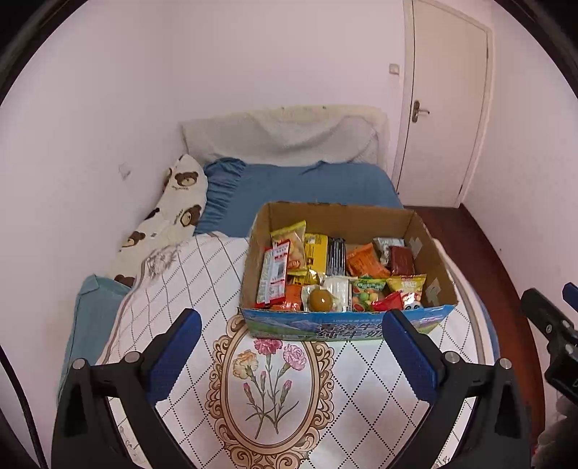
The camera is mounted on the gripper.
the box located at (347, 324) further from lens than the cloth located at (180, 274)
Yes or no?
No.
Guess how far the spot at pixel (145, 344) is from the lens.
~33.8 cm.
How much distance separates the camera from the spot at pixel (300, 135)?
~146.0 cm.
Is it more than 24 cm from the camera to the spot at pixel (302, 381)? Yes or no?
Yes.
how far away is the spot at pixel (370, 119) from the camera in this shot
~135.5 cm.
Depth of the spot at pixel (286, 155) from the viewer?
~155.8 cm.
what is distance of the spot at pixel (371, 245) to the camera
~46.8 cm.
Estimate the distance that separates the spot at pixel (145, 344) and the box located at (347, 324).
~38.4 cm.
